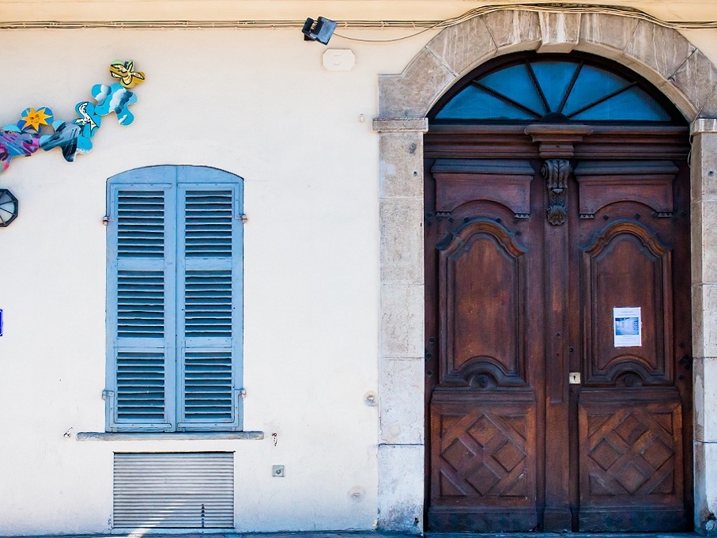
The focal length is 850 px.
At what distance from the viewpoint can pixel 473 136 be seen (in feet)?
19.3

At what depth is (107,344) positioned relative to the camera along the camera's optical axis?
18.5ft

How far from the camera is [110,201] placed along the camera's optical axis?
5.65 meters

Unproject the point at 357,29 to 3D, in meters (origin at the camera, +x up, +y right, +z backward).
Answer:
(1.60, 0.00, -5.69)

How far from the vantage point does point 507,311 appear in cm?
586

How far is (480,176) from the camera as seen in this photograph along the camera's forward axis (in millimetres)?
5877

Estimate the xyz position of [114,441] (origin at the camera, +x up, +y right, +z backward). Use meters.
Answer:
(-1.13, -1.60, -5.59)

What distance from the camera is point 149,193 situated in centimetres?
567

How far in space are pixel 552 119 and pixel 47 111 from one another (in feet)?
11.2

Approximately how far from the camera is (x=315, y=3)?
18.5ft

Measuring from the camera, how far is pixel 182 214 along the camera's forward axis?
5662 millimetres

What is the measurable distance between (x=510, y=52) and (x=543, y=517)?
3.22m

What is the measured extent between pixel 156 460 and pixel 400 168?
2.51 metres

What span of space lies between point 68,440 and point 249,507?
1268mm

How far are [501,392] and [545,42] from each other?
239 centimetres

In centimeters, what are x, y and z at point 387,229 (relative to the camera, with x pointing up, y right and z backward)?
(26, 19, -561)

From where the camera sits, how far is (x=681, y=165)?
5.94m

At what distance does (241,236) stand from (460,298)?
5.10 ft
